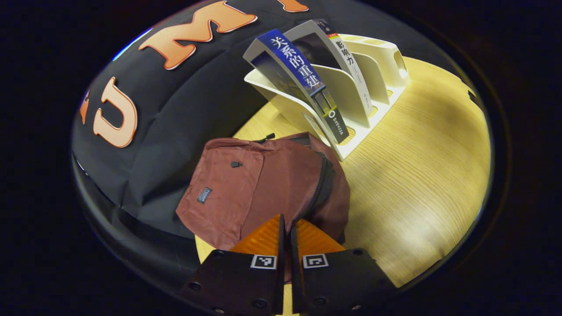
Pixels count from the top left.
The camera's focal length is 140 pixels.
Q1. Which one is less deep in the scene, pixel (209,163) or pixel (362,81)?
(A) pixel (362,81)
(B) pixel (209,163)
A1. A

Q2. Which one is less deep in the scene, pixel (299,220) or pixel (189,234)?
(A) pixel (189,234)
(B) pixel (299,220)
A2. B

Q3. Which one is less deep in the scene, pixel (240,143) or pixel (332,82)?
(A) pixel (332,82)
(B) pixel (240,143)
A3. A

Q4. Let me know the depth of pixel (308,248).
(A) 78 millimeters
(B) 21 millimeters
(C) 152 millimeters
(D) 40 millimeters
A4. A

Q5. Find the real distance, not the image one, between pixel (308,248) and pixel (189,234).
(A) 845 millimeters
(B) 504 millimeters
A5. A

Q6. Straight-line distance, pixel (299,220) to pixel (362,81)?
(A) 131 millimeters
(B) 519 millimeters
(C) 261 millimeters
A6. C

